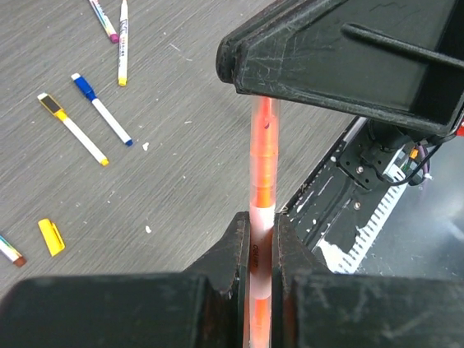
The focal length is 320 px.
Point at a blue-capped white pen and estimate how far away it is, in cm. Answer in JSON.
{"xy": [81, 82], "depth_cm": 39.5}
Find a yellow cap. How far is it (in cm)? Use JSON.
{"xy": [48, 229], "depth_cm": 35.5}
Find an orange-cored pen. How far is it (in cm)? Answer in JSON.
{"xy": [266, 108], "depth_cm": 10.5}
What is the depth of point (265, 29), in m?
0.095
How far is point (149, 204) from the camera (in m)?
0.400
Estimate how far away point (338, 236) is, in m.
0.462
